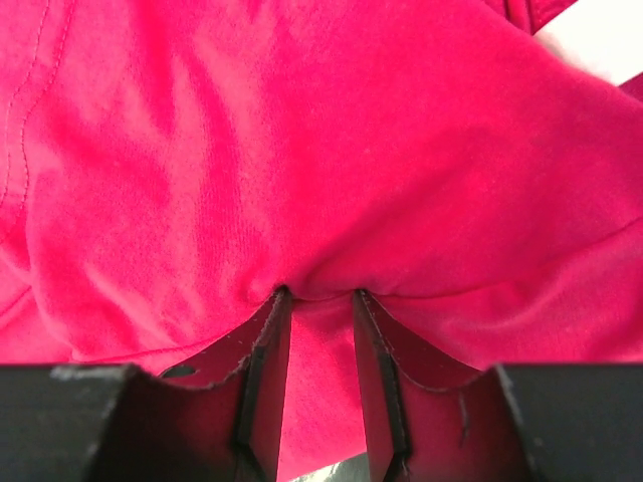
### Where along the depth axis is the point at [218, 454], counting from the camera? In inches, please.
2.3in

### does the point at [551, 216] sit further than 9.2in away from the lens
no

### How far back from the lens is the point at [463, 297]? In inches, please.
5.5in

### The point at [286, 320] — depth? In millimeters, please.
128mm

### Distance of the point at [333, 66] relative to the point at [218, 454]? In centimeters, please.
11.1cm

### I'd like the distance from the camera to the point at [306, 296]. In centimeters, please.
14.6cm

